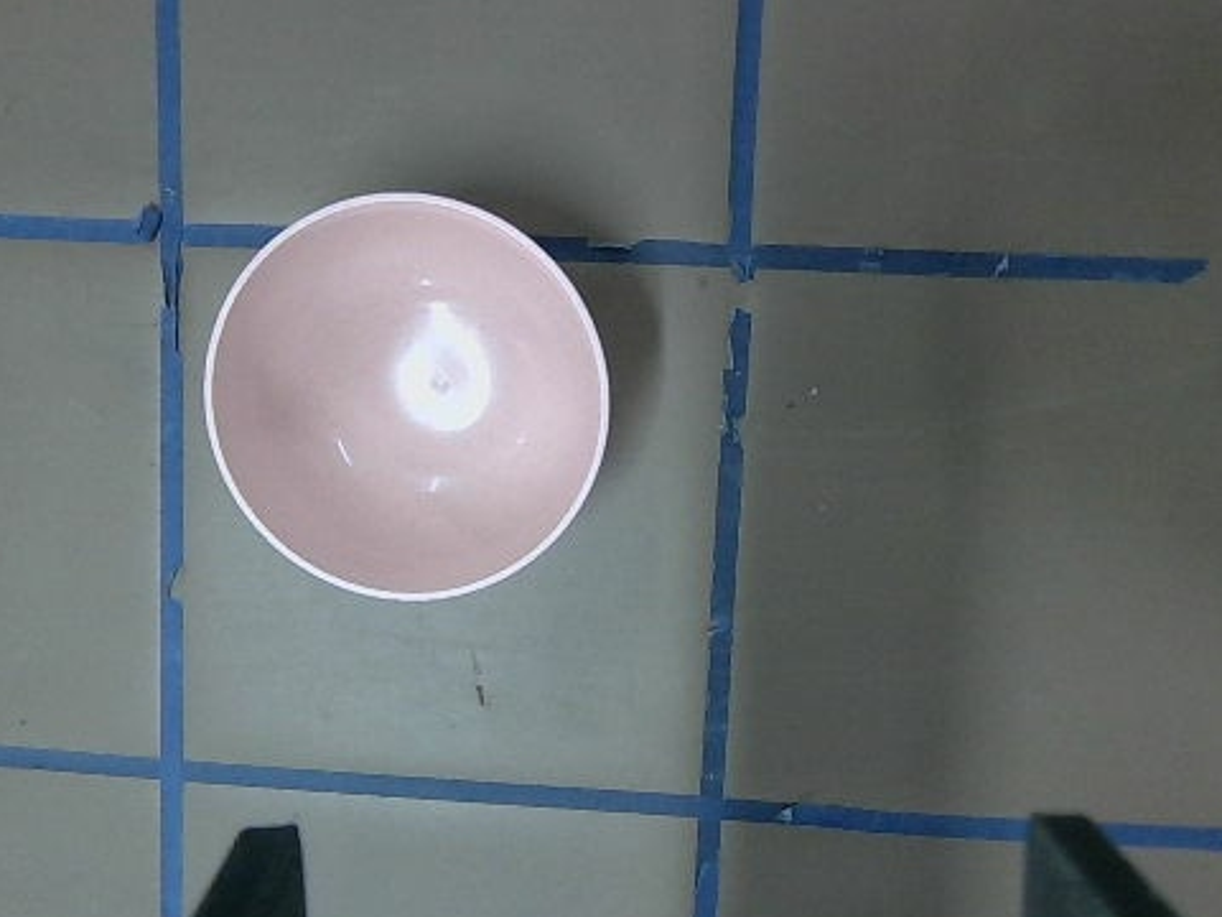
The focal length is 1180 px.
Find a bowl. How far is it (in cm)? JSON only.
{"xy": [408, 385], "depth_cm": 49.2}
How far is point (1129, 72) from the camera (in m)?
0.460
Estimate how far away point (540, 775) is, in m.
0.516
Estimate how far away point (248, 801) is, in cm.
52.8
